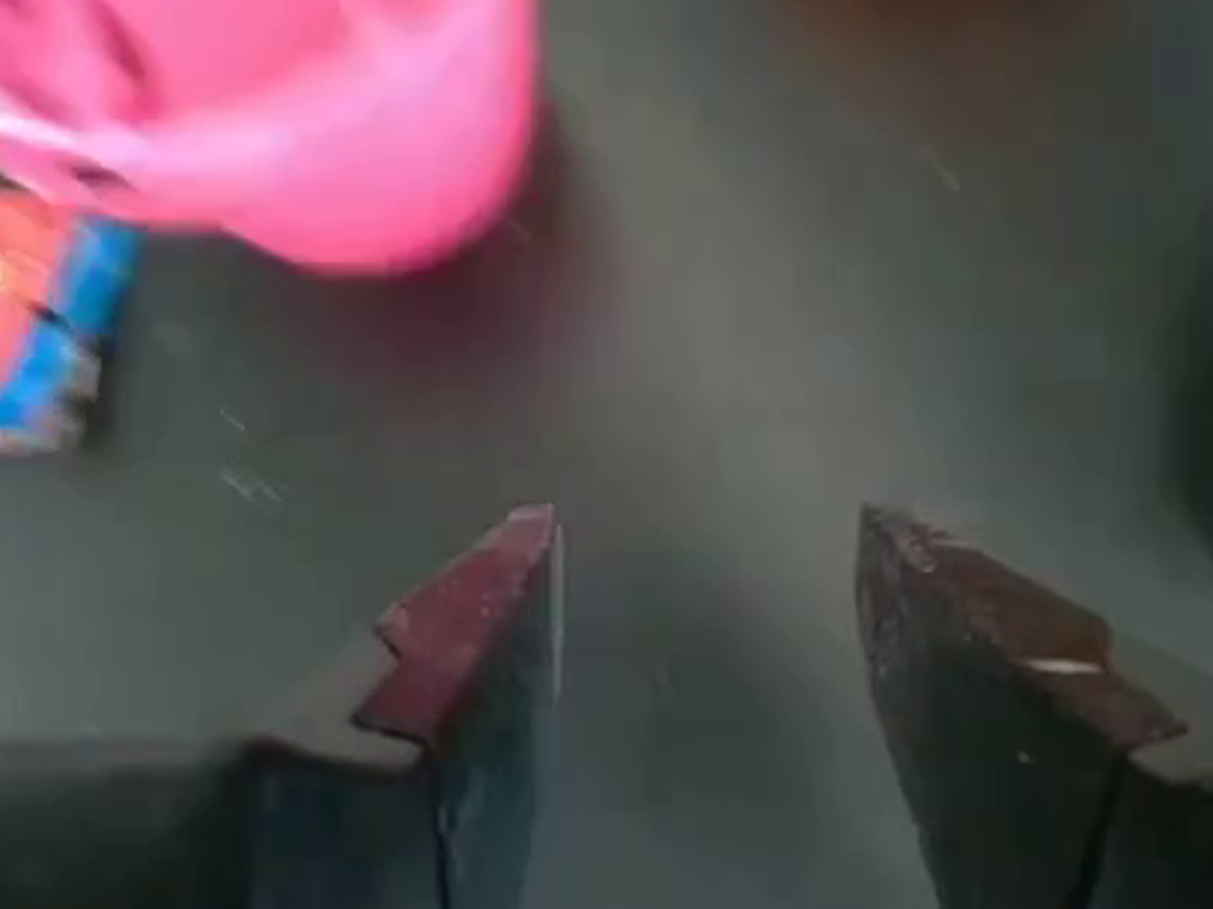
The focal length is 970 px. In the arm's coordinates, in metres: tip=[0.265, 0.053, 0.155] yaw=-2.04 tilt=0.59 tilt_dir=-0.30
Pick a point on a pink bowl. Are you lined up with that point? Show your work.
Pink bowl: at (210, 37)
Going straight down, the gripper lands at: (728, 580)
Offset right in the picture: about -0.157 m
Offset up in the picture: about 0.164 m
Picture right, in the arm's axes = (cos(yaw), sin(yaw)) = (cos(-2.04), sin(-2.04)) = (-0.452, -0.892)
Picture up, in the arm's axes = (-sin(yaw), cos(yaw)) = (0.892, -0.452)
Move = offset right * picture right + offset up * picture up = -0.157 * (-0.452, -0.892) + 0.164 * (0.892, -0.452) = (0.217, 0.066) m
Goal = tip + move = (0.265, 0.053) + (0.217, 0.066) = (0.482, 0.119) m
Distance to move = sqrt(0.217^2 + 0.066^2) = 0.227 m
Lined up (within 0.02 m)? 0.227 >= 0.02, so no
